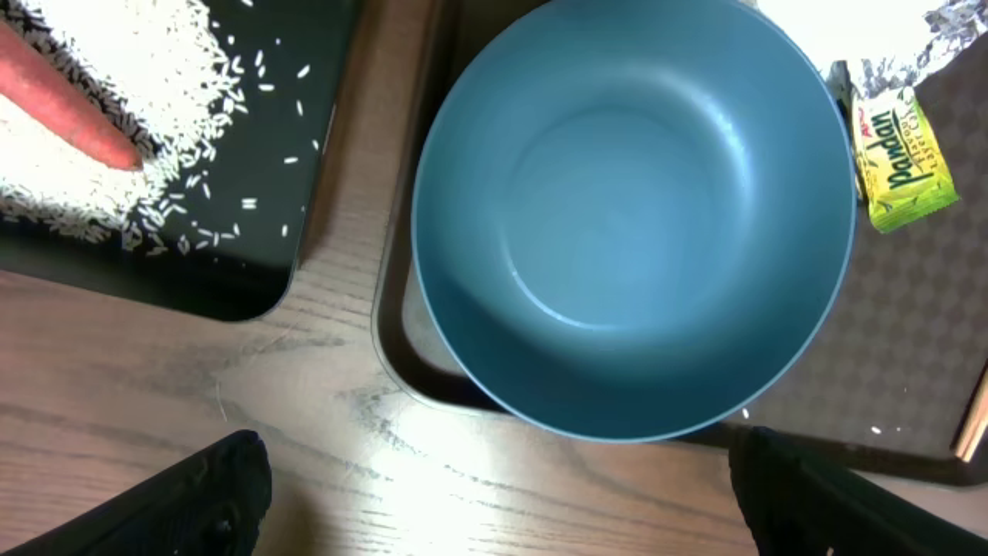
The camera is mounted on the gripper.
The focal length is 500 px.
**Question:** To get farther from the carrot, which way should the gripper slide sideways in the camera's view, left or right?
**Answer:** right

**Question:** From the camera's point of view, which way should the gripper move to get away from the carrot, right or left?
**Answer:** right

